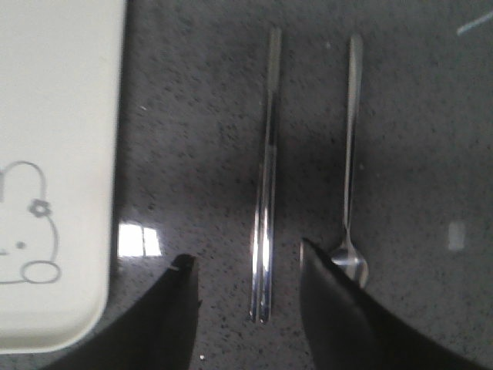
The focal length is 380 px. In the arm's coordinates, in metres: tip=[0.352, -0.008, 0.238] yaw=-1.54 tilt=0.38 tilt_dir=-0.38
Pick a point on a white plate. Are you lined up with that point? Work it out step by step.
White plate: pixel (60, 46)
Going straight down, the gripper lands at: (220, 226)
Offset right in the image ≈ -0.090 m
Offset up in the image ≈ 0.107 m
Image right, in the arm's axes = (cos(yaw), sin(yaw)) = (cos(-1.54), sin(-1.54)) = (0.031, -1.000)
Image up, in the arm's axes = (-sin(yaw), cos(yaw)) = (1.000, 0.031)
Move = offset right · image right + offset up · image up = -0.090 · (0.031, -1.000) + 0.107 · (1.000, 0.031) = (0.104, 0.093) m
Goal = tip + move = (0.352, -0.008) + (0.104, 0.093) = (0.456, 0.085) m
Length of the move = √(0.104² + 0.093²) = 0.140 m
Lined up (within 0.02 m)? 0.140 ≥ 0.02, so no
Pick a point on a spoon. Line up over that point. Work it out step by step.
Spoon: pixel (347, 256)
Going straight down, the gripper lands at: (220, 226)
Offset right in the image ≈ 0.083 m
Offset up in the image ≈ -0.024 m
Image right, in the arm's axes = (cos(yaw), sin(yaw)) = (cos(-1.54), sin(-1.54)) = (0.031, -1.000)
Image up, in the arm's axes = (-sin(yaw), cos(yaw)) = (1.000, 0.031)
Move = offset right · image right + offset up · image up = 0.083 · (0.031, -1.000) + (-0.024) · (1.000, 0.031) = (-0.021, -0.084) m
Goal = tip + move = (0.352, -0.008) + (-0.021, -0.084) = (0.331, -0.092) m
Length of the move = √((-0.021)² + (-0.084)²) = 0.087 m
Already lined up (within 0.02 m)? 0.087 ≥ 0.02, so no
